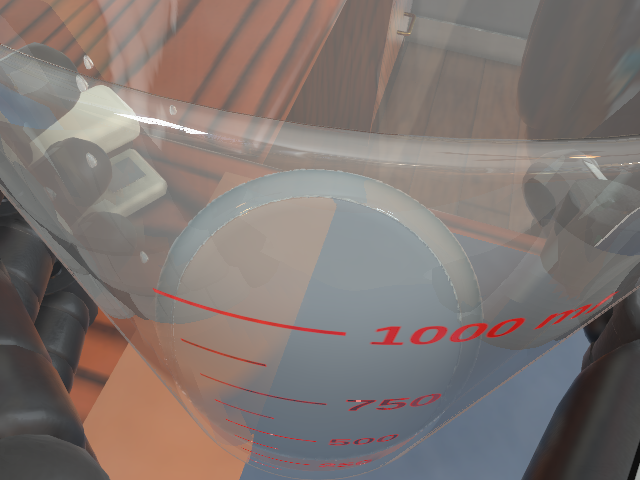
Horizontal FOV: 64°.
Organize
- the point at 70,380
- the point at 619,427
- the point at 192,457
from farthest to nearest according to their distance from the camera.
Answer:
1. the point at 192,457
2. the point at 70,380
3. the point at 619,427

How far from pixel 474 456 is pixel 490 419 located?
0.018m

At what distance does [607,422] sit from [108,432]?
19.9 cm

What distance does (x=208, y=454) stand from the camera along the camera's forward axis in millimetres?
210

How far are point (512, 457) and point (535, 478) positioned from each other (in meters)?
0.166

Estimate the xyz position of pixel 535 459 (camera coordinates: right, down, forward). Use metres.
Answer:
(0.031, 0.032, 0.074)

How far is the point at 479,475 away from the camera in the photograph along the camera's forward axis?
0.692ft

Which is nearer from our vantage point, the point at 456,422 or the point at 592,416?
the point at 592,416

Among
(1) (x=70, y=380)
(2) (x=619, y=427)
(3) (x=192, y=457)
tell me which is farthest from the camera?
(3) (x=192, y=457)

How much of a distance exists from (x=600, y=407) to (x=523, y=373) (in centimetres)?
17.7

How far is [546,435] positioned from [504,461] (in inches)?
6.20

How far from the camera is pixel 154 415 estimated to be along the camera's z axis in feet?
0.715

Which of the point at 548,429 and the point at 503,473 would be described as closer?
the point at 548,429

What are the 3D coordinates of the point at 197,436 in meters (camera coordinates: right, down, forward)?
(-0.051, 0.082, 0.214)

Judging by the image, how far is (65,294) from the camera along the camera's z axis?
119 mm

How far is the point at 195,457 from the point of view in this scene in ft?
0.686

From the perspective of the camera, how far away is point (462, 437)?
21.9 cm

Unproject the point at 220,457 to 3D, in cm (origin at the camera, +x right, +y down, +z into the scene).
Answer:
(-4.1, 8.9, 21.0)

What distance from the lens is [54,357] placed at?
0.107m

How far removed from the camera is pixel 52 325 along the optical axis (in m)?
0.111

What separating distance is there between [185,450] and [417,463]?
0.096 metres

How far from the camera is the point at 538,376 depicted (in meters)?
0.237

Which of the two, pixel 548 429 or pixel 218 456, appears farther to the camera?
pixel 218 456
